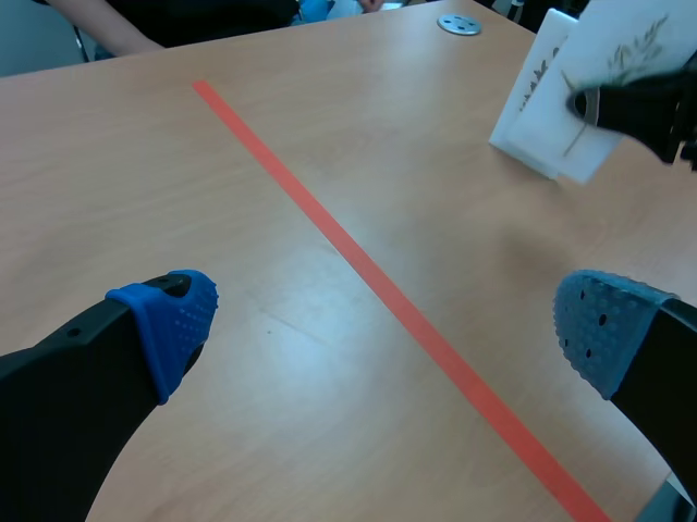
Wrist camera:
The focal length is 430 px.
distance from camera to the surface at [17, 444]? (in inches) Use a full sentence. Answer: From the lens, the surface at [17, 444] is about 2.4 in away.
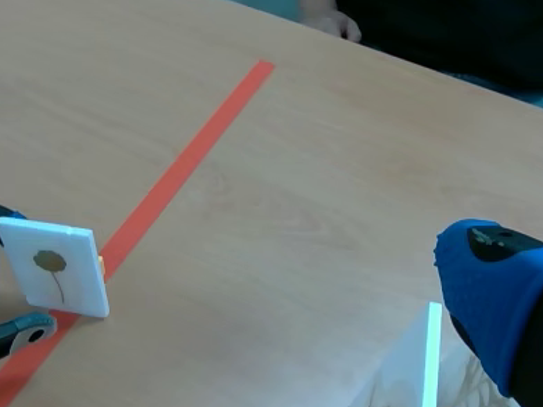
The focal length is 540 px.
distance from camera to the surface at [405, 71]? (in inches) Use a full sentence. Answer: From the lens, the surface at [405, 71] is about 24.2 in away.
